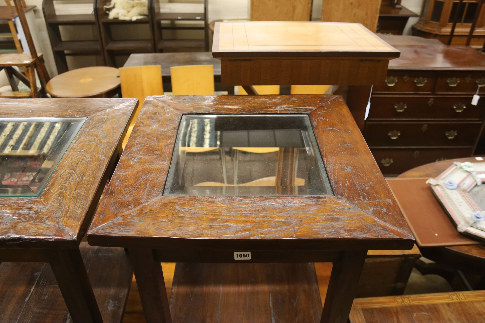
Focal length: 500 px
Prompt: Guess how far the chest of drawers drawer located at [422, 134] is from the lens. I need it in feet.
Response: 7.9 ft

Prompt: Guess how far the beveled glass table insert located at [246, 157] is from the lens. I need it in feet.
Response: 4.3 ft

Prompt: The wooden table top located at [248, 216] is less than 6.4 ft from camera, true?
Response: yes

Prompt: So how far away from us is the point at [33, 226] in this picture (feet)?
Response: 3.6 ft

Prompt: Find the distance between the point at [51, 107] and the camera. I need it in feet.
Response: 4.9 ft

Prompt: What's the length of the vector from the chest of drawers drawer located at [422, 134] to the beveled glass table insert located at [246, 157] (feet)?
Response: 4.5 ft

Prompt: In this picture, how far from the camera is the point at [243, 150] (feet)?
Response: 4.4 ft

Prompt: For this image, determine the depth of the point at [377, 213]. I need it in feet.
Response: 3.7 ft

